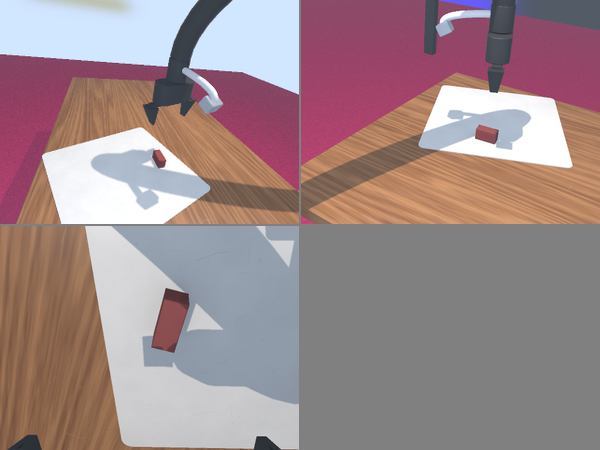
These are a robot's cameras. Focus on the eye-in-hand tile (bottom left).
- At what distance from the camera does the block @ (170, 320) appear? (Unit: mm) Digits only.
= 221
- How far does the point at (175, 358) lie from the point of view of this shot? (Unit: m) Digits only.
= 0.272
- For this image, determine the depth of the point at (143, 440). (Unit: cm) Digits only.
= 33.8
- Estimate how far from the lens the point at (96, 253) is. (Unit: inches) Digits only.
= 9.0
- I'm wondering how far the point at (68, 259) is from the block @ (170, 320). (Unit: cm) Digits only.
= 10.1
